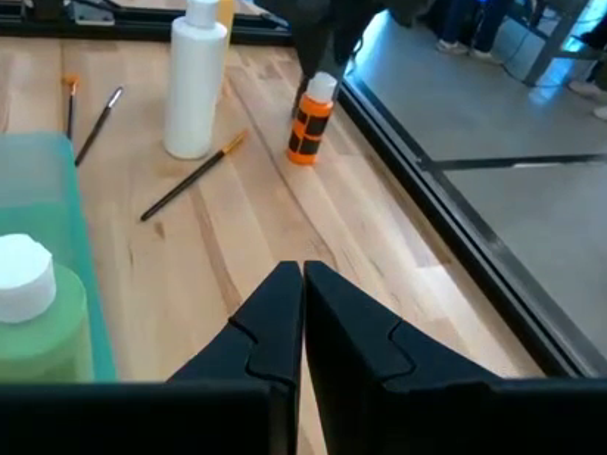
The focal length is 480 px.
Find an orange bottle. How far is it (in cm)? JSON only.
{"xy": [316, 106], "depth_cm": 49.2}
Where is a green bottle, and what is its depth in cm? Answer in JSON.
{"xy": [21, 323], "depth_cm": 18.3}
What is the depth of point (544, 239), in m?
1.958
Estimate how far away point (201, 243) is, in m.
0.421
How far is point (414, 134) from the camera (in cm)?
238.6
